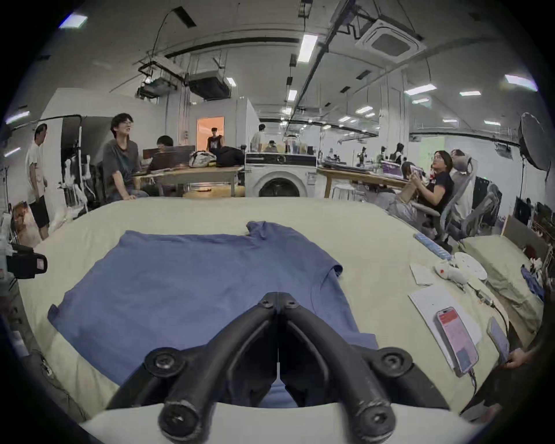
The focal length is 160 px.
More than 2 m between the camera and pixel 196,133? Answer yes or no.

yes

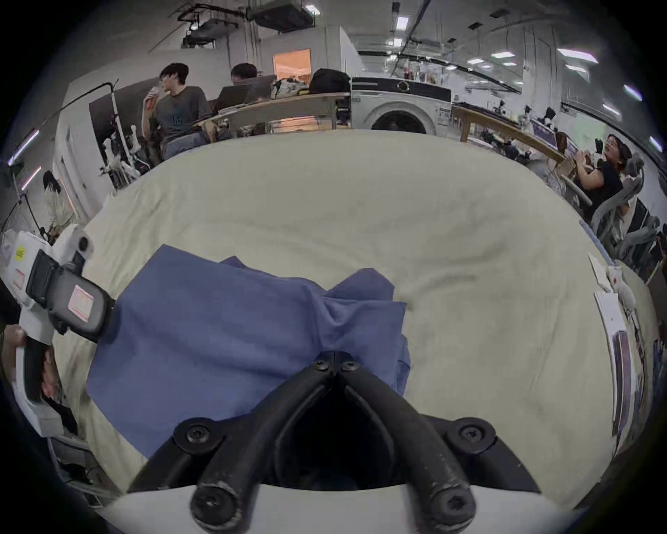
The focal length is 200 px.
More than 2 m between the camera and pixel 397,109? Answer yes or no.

no

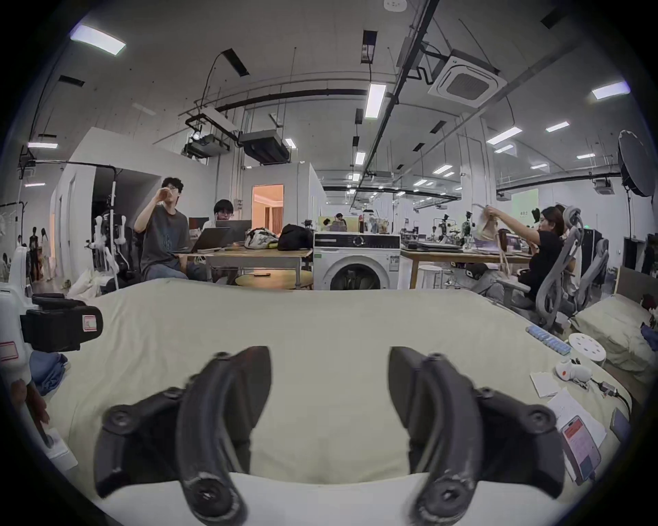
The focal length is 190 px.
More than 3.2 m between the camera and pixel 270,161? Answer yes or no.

yes

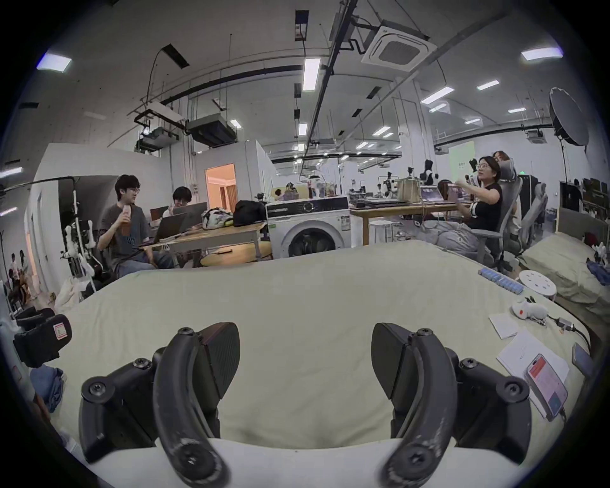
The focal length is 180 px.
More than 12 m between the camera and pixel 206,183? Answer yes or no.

no

